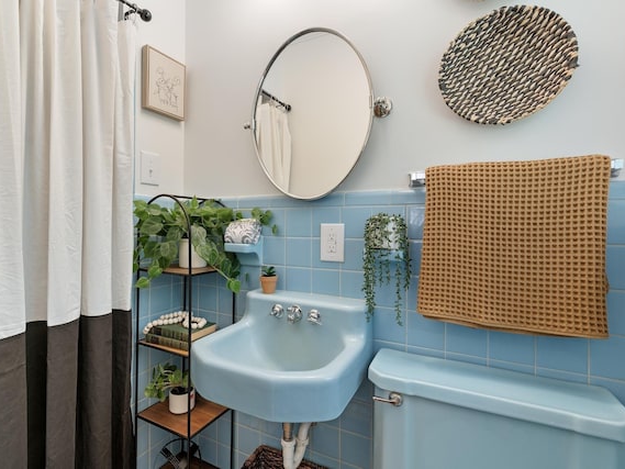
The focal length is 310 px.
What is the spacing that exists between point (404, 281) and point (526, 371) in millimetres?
380

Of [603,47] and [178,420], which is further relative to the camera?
[178,420]

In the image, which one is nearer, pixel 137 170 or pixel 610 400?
pixel 610 400

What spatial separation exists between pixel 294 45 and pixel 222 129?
431mm

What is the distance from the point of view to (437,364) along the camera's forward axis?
2.94ft

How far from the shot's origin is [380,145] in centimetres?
102

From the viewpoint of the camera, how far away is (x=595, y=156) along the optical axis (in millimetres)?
729

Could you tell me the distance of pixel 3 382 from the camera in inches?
27.8

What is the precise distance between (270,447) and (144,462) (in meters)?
0.49

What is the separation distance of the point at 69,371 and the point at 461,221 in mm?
1141

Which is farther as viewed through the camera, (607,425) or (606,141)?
(606,141)

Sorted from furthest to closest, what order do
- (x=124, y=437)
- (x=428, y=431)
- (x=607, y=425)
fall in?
(x=124, y=437)
(x=428, y=431)
(x=607, y=425)

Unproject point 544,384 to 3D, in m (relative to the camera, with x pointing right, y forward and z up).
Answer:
(0.57, 0.80, -0.37)

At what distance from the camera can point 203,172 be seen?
1.34 m

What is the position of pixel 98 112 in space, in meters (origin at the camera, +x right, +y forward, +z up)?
(-0.65, 0.92, 0.37)

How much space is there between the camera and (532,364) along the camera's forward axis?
847mm

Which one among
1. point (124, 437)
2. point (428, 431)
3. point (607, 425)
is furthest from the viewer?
point (124, 437)

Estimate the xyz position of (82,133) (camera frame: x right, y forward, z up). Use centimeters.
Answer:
(-68, 90, 30)

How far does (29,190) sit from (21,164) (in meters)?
0.09

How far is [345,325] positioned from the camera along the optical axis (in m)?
0.97

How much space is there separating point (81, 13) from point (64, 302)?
2.78ft

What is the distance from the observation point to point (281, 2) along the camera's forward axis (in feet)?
3.86

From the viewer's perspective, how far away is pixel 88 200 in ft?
2.94
